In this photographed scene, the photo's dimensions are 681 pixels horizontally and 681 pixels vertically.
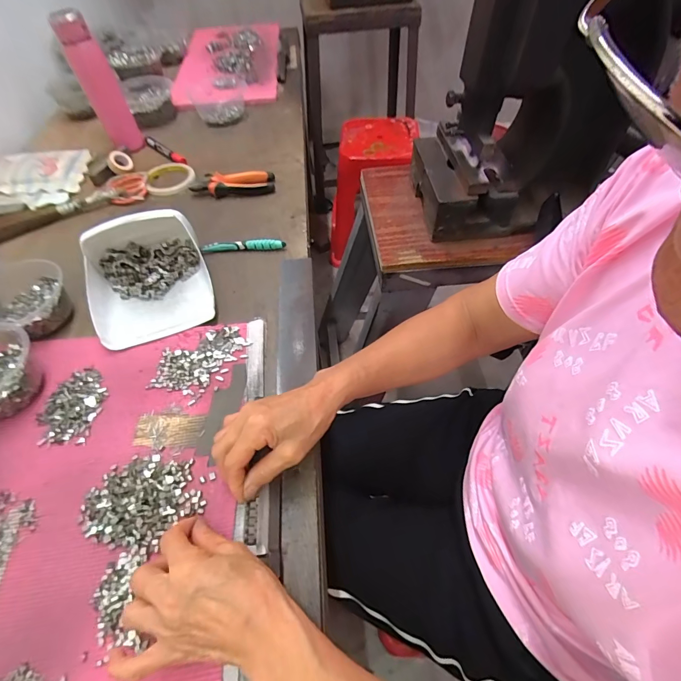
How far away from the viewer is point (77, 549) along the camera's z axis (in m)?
0.34

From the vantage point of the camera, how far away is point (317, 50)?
1389mm

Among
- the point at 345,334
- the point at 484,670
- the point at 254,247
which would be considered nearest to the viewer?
the point at 484,670

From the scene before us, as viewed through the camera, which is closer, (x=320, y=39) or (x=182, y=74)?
(x=182, y=74)

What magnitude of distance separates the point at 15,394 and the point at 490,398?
2.019 feet

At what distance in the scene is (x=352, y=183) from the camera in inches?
53.58

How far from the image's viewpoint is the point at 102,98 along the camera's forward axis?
29.64 inches

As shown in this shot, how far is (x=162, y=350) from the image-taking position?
0.47m

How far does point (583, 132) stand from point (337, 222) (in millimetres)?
1014

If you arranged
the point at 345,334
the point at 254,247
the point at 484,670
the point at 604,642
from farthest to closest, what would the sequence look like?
the point at 345,334 → the point at 254,247 → the point at 484,670 → the point at 604,642

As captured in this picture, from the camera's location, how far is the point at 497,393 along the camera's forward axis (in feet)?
1.90

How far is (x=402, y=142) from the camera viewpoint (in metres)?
1.27

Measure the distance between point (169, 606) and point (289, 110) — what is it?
3.059 ft

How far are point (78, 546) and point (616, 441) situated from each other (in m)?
0.45

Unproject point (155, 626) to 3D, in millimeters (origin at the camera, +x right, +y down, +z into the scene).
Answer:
(-134, 206, 268)

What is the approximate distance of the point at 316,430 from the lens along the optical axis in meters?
0.35

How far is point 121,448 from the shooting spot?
0.40 m

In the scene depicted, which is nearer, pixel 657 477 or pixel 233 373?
pixel 657 477

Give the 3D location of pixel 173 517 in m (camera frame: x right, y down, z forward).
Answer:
(-0.159, 0.169, 0.355)

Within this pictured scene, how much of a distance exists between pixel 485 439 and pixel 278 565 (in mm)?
282

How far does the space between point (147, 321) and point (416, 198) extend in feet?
1.70

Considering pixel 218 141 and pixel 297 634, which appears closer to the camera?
pixel 297 634

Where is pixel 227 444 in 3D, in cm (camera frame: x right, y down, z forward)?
(-10.3, 9.5, 34.1)
